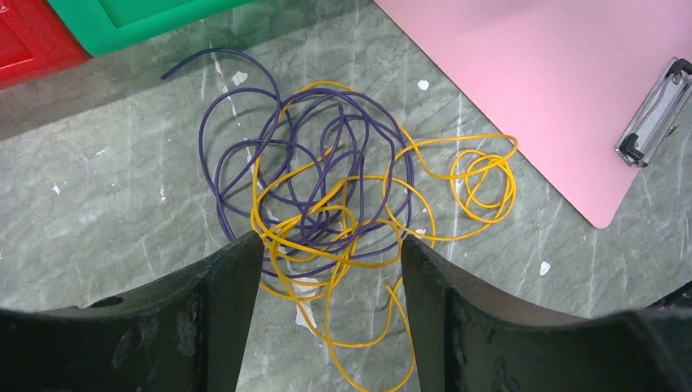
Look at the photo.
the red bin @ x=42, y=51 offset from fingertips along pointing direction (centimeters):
4.9
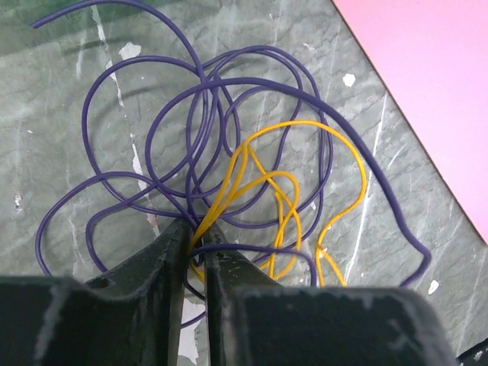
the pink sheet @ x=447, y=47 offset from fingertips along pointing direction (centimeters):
10.3
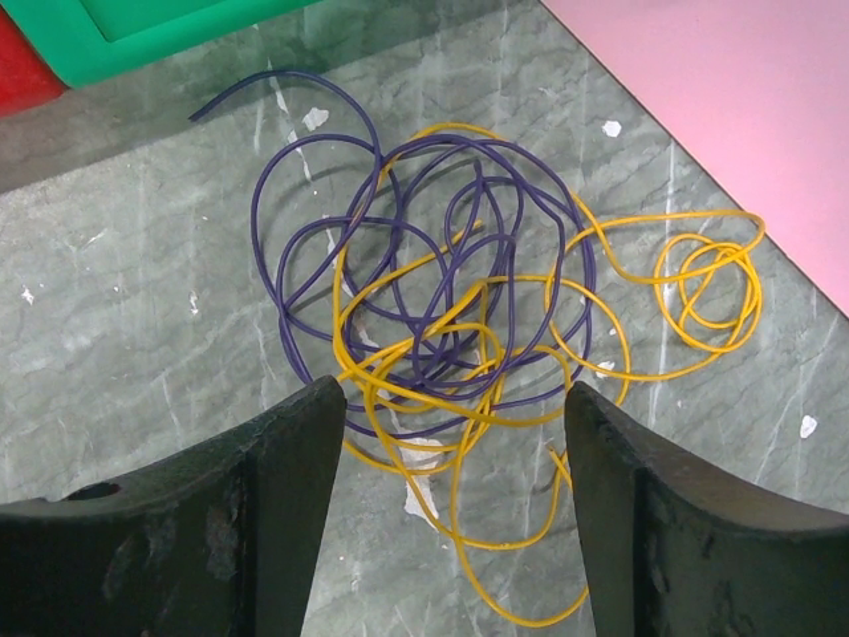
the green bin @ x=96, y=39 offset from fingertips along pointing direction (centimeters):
6.5
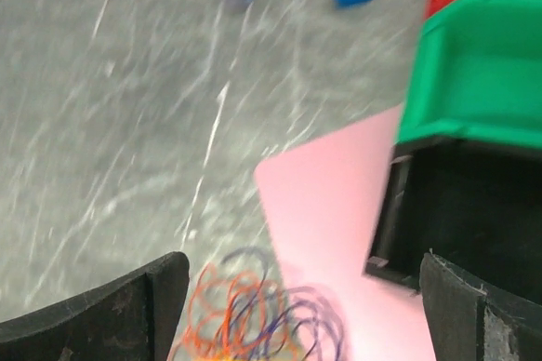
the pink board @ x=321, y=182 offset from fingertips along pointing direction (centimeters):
20.5
